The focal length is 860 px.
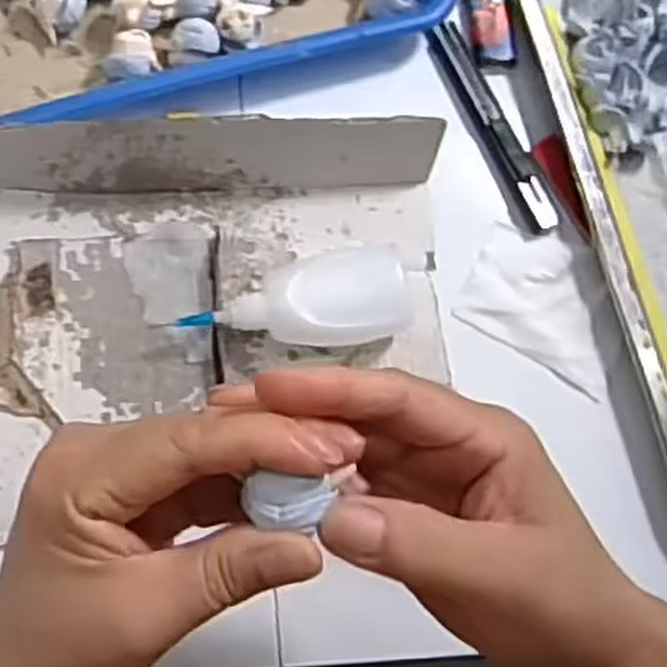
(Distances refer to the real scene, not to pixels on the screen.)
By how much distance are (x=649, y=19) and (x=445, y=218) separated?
0.154m

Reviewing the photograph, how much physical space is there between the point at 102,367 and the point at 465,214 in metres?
0.192

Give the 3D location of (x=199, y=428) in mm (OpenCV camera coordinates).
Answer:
(-38, 25, 239)

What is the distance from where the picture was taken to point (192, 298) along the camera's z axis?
0.400 meters

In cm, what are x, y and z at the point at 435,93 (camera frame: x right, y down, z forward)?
(5.1, -12.6, 44.7)

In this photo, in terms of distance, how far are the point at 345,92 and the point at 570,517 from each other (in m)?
0.256

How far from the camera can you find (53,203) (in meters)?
0.396

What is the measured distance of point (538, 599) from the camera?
259 millimetres

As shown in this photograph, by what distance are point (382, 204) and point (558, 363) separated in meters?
0.112

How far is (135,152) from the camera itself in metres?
0.378

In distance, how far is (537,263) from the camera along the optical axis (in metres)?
0.439

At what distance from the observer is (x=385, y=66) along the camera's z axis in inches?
17.91

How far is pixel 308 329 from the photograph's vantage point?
385 millimetres

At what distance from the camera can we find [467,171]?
435 mm

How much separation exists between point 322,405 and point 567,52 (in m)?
0.283

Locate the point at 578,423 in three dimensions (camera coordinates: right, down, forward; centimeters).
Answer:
(11.2, 3.9, 43.0)

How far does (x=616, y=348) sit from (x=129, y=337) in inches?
8.96

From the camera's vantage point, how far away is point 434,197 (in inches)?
17.04
